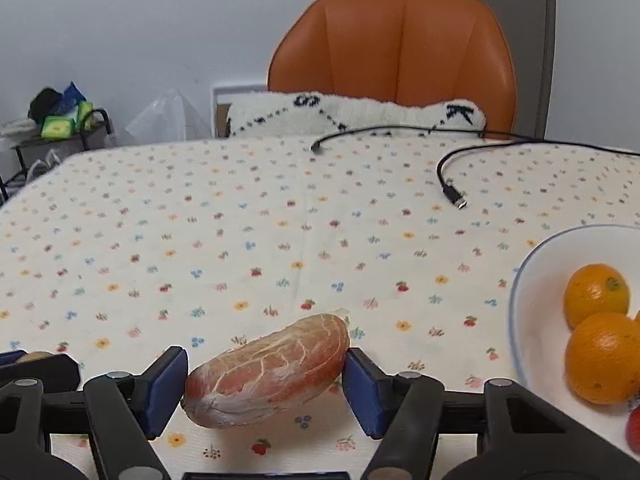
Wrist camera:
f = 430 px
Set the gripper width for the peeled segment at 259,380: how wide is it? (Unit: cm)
2
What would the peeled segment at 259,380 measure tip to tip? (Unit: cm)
6
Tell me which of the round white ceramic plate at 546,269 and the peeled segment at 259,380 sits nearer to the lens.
peeled segment
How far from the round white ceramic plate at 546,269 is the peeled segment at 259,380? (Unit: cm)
16
